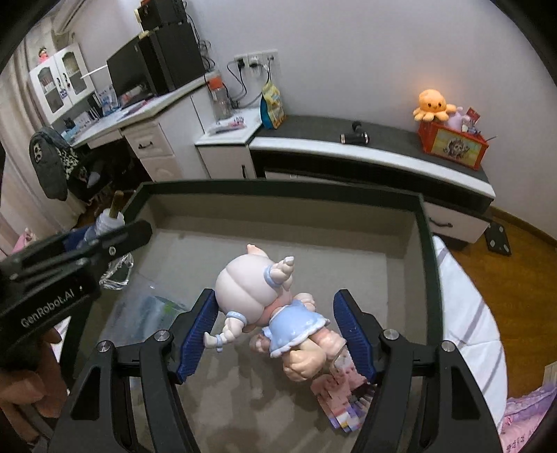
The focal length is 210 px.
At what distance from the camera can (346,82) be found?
0.805m

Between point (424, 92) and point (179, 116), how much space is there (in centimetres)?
113.6

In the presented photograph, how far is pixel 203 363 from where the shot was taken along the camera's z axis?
146 millimetres

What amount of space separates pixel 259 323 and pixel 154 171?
1.196m

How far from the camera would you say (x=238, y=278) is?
0.333 feet

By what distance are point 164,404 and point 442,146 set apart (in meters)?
1.102

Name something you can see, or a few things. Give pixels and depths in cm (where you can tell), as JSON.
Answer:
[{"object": "clear plastic bag", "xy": [146, 309]}, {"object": "white striped sheet", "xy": [463, 313]}, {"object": "doll", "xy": [264, 302], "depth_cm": 9.9}, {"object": "box", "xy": [279, 186], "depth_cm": 17.8}]

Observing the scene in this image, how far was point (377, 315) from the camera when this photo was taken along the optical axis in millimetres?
149

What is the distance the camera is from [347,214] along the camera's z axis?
17.8cm

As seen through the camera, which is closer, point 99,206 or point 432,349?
point 432,349

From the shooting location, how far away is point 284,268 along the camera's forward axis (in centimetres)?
9.8

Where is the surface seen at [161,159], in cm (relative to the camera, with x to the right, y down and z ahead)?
(-56.4, -39.7, 91.2)

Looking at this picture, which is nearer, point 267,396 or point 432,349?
point 432,349

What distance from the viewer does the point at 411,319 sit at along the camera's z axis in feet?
0.415

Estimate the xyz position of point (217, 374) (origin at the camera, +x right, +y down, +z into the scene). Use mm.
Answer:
(-44, 106, 140)

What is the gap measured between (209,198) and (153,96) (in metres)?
1.171

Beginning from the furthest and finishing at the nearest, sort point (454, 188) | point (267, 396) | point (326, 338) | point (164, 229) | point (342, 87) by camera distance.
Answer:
point (342, 87) > point (454, 188) > point (164, 229) > point (267, 396) > point (326, 338)

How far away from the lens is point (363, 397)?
96mm
